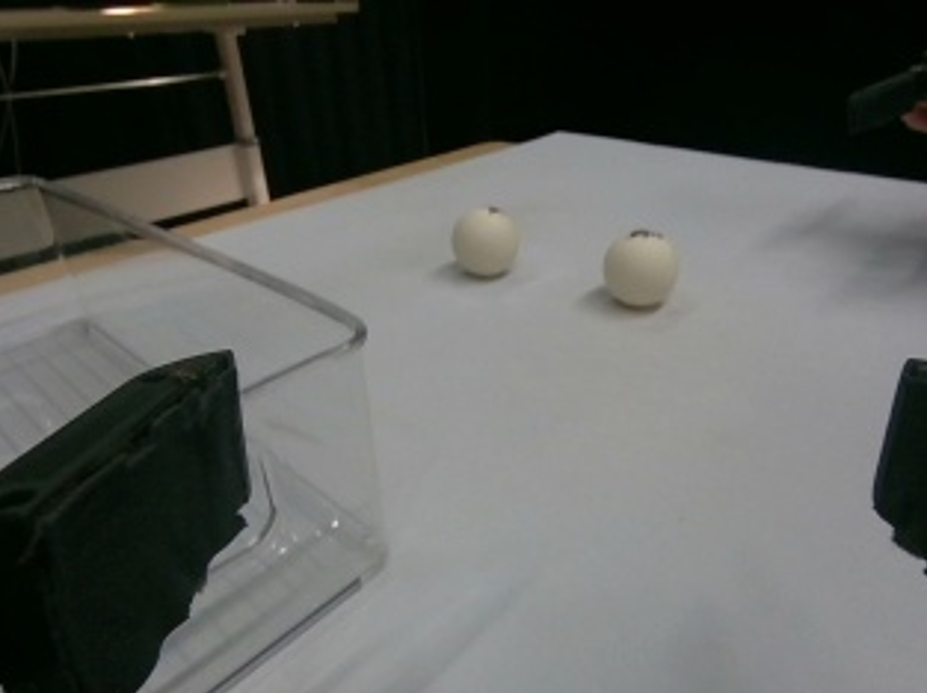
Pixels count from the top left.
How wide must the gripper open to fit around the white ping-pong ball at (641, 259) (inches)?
About 1.4 inches across.
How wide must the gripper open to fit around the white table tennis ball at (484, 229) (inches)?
About 1.6 inches across.
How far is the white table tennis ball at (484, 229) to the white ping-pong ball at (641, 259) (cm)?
About 9.3 centimetres, straight-line.
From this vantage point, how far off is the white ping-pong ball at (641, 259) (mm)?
That's 328 millimetres.
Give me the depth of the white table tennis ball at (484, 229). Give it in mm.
I'd estimate 367 millimetres.
